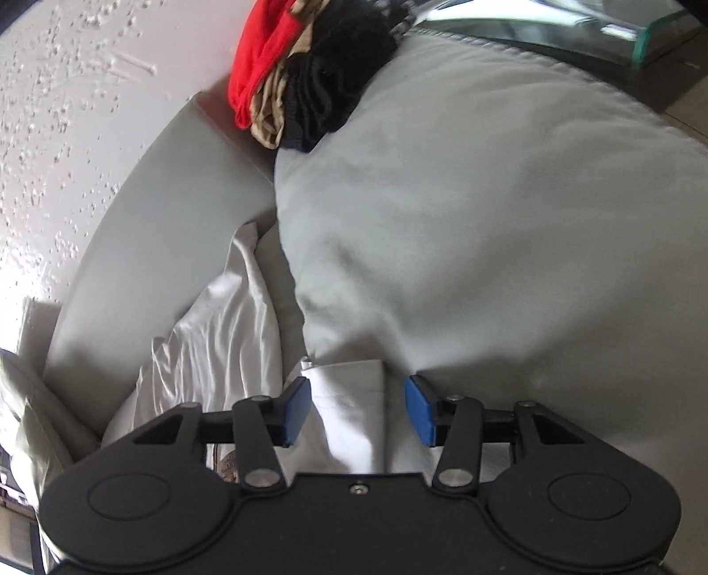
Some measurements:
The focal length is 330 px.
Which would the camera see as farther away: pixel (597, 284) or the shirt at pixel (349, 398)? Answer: The shirt at pixel (349, 398).
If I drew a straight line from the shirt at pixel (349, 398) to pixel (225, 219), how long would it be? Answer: Approximately 42.3 cm.
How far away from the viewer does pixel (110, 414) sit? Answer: Approximately 67.6 cm.
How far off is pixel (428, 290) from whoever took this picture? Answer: Approximately 16.3 cm.
